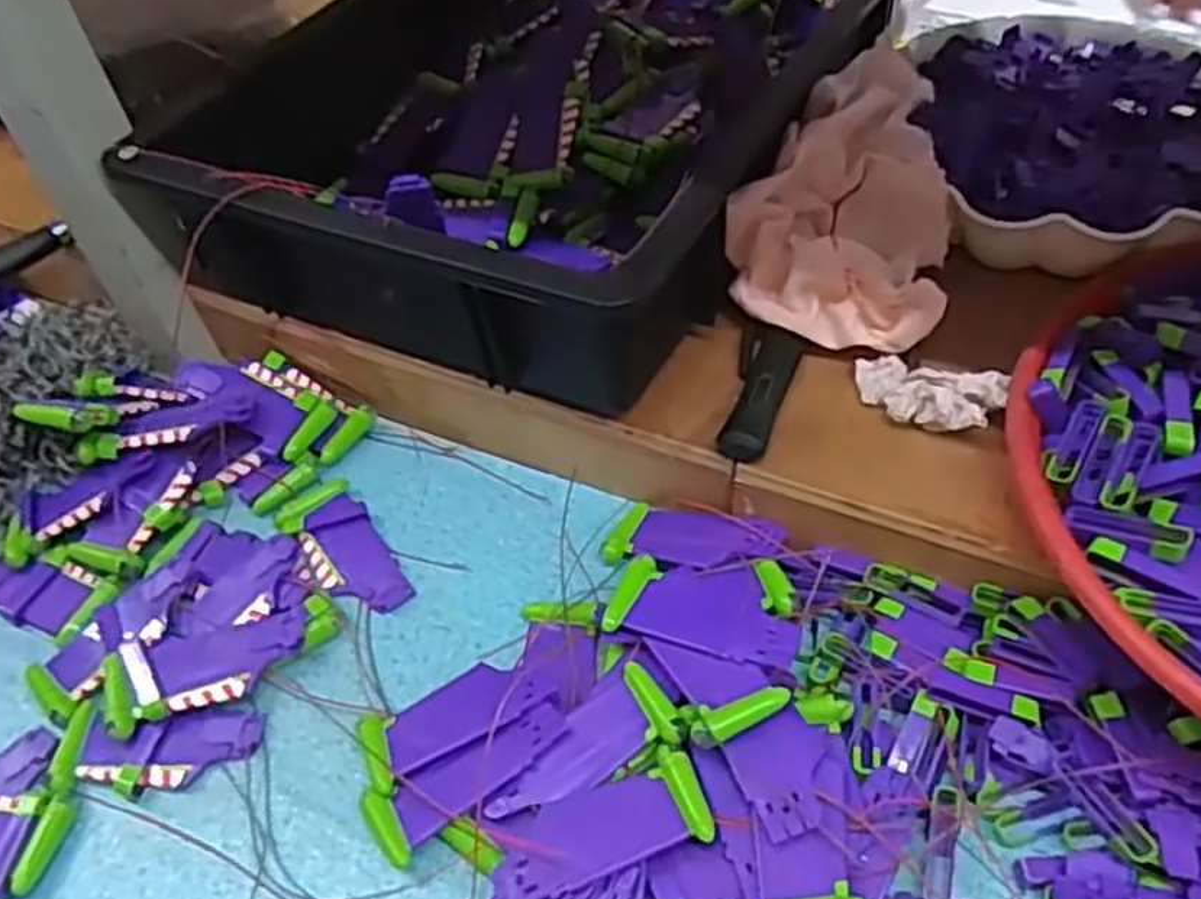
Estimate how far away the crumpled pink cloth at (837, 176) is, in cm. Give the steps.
Edges: (880, 38), (880, 353)
Actual size ≈ 16.6 cm
Size in the image = 353 − 38 = 315 px
Focal length ≈ 970 px
Distance = focal length × actual size / size in the image = 970 × 16.6 / 315 = 51.1 cm
